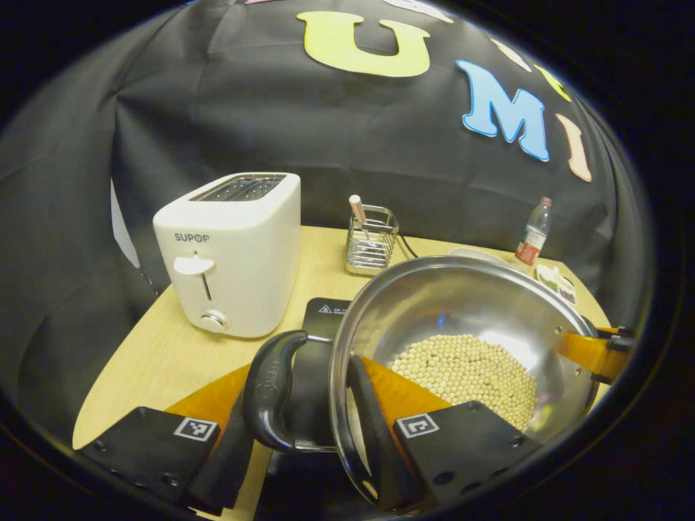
How far off is the pot near x=470, y=325 from whoever took this picture (mm)?
The pot near x=470, y=325 sits about 234 millimetres away.
How far is the induction cooktop near x=321, y=319 from me, looking through this camera (mm)?
About 240 millimetres.
Given the toaster near x=234, y=253 and the spot at x=373, y=158, return the one farther from the camera.
The spot at x=373, y=158 lies farther out.
Less than 360 millimetres from the camera: is that where the spot at x=449, y=233 is? Yes or no?
no
Give the range difference of the spot at x=174, y=293 relative to the spot at x=185, y=278. Answer in mm.
About 107 millimetres.
Distance between the induction cooktop near x=321, y=319 and the toaster near x=234, y=253 please
Answer in mm.
The distance is about 119 millimetres.
